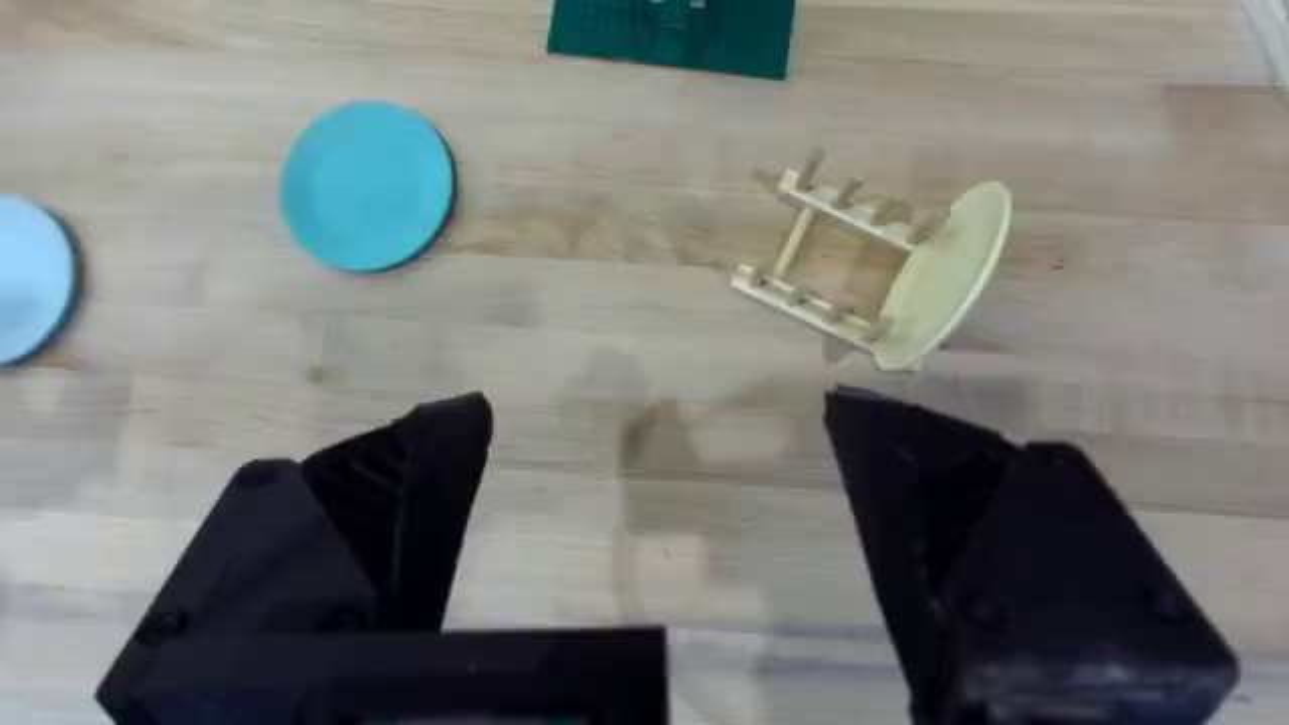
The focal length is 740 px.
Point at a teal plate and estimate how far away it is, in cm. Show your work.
Pixel: (369, 180)
Endpoints: (280, 186), (454, 186)
Apparent size = 454 - 280 = 174 px
Physical size ≈ 11.6 cm
Distance from the camera = focal length × physical size / apparent size = 740 × 11.6 / 174 = 49.3 cm
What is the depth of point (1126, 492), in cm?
44.7
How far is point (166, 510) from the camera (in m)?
0.469
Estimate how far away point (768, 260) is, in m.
0.473
